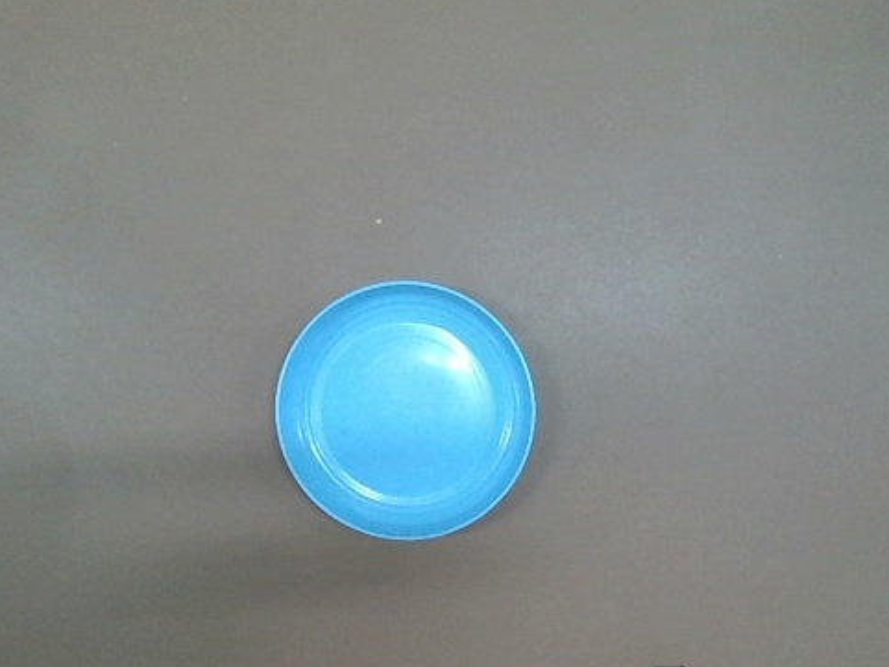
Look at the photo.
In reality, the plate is 20 cm wide.
